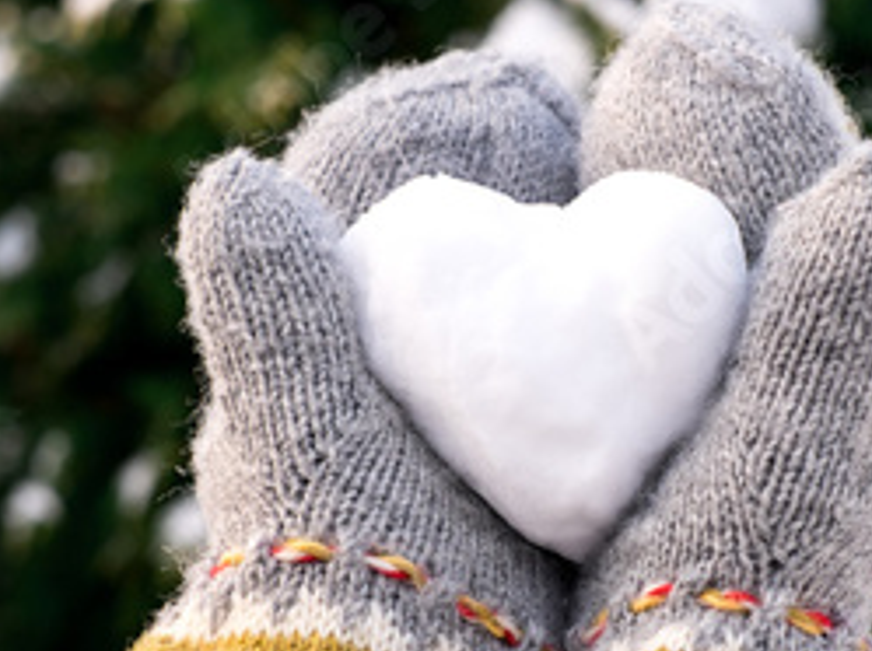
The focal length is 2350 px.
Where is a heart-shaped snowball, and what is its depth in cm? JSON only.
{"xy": [551, 334], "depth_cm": 54.0}
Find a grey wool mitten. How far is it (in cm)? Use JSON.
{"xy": [758, 645], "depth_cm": 50.7}
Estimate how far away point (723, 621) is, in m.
0.51
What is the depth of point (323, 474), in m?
0.52
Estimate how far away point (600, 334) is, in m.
0.54
